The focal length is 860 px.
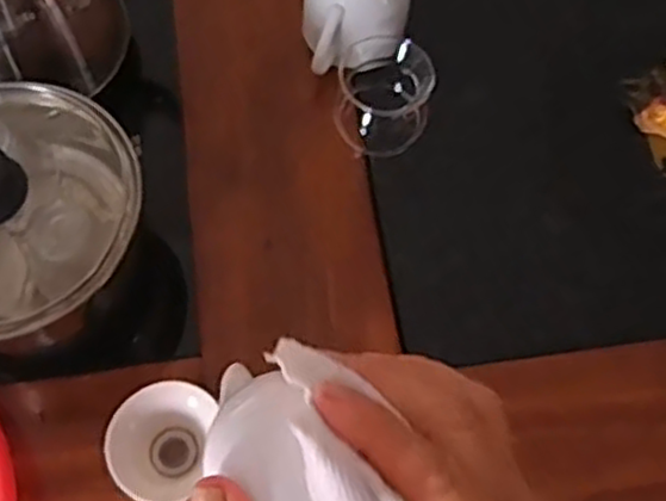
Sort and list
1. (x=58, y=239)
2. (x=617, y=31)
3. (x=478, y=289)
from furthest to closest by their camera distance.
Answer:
(x=617, y=31) > (x=478, y=289) > (x=58, y=239)

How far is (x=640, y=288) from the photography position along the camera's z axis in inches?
22.08

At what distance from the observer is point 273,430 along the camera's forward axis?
281mm

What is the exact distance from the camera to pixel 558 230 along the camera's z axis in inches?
22.89

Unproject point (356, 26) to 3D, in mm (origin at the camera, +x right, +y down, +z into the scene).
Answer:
(16, -155, 591)

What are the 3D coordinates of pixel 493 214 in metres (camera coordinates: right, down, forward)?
(0.109, -0.025, 0.592)

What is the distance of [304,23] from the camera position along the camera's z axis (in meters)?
0.631

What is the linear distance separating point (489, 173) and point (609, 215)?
84 mm

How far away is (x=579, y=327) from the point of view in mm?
550

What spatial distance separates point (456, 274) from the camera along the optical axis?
0.574 m

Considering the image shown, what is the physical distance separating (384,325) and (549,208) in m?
0.142

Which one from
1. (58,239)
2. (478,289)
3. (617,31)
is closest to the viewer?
(58,239)

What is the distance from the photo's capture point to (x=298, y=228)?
22.57 inches

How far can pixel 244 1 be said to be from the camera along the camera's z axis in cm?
64.6

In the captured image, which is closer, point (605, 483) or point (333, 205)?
point (605, 483)

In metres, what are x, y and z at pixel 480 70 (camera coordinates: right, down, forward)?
(0.106, -0.130, 0.625)

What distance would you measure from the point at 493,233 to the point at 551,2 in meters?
0.201

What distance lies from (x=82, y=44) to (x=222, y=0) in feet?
0.383

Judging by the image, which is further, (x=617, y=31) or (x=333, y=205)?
(x=617, y=31)

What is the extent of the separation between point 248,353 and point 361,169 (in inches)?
6.03

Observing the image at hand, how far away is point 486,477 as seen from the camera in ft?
0.908

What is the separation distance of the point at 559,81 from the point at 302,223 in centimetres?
21.9

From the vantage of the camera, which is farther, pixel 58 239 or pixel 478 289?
pixel 478 289
